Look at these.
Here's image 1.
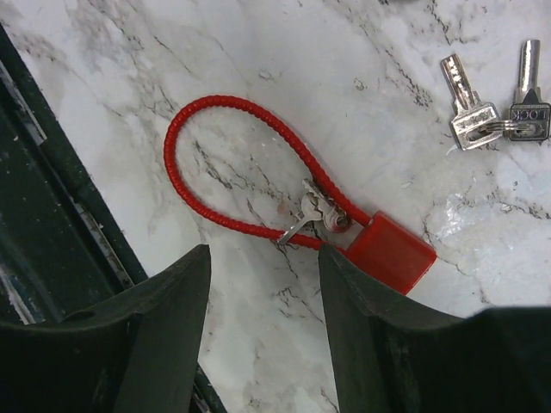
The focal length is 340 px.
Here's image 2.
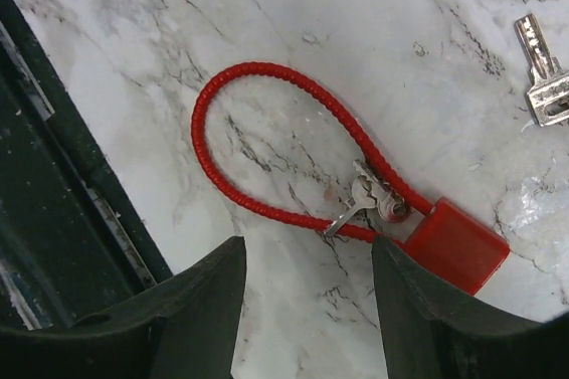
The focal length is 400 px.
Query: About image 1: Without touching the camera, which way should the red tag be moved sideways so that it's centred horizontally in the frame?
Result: left
